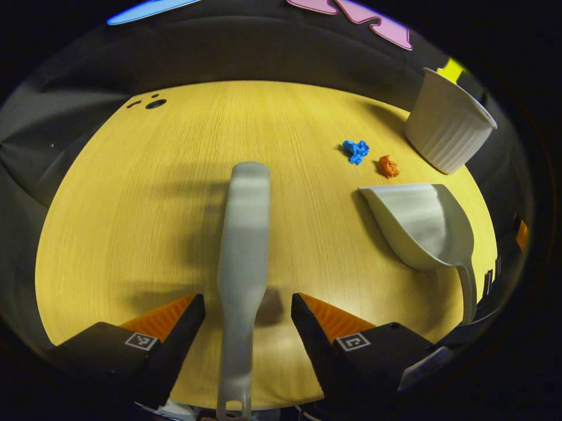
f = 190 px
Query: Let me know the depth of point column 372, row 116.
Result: Approximately 38.2 cm.
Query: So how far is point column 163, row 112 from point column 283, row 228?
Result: Approximately 35.7 cm.
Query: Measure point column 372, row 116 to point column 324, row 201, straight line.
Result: Approximately 35.5 cm.
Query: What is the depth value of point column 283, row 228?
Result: Approximately 19.9 cm.
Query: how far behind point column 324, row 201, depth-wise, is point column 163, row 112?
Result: Approximately 5.4 cm.
